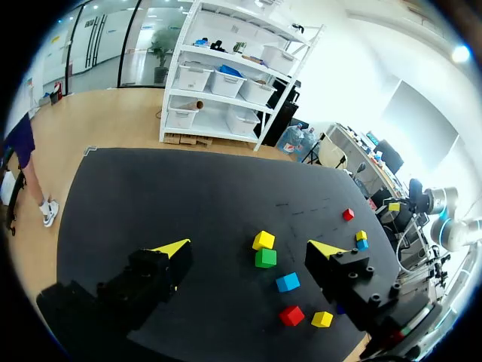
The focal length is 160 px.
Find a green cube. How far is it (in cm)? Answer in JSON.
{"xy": [265, 259], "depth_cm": 26.1}
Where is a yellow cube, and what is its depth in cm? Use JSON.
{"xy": [263, 240], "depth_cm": 28.7}
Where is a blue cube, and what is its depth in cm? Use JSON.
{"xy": [287, 283], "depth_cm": 24.1}
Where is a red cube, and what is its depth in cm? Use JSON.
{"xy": [291, 316], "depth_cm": 19.7}
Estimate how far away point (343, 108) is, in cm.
234.7
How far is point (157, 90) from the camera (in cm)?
220.4
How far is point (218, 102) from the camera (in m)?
1.801
